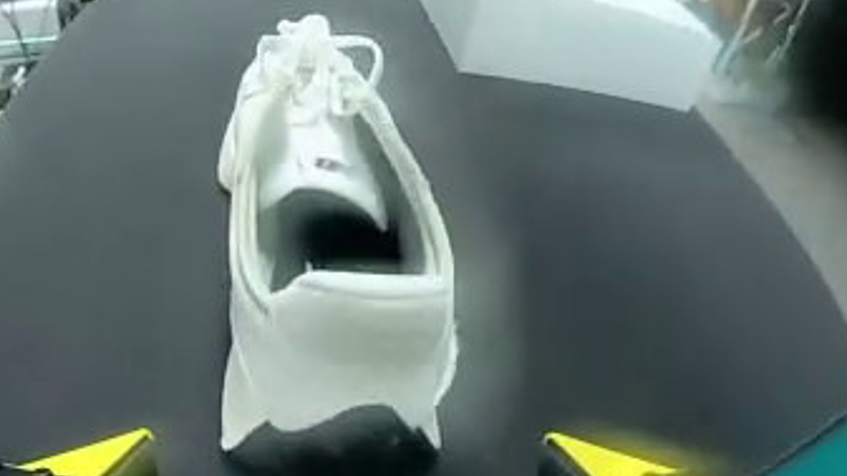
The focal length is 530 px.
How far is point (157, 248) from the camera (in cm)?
28.3
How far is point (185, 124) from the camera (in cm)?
36.0
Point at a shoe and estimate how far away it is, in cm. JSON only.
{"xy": [336, 230], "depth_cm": 22.0}
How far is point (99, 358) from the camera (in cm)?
23.2
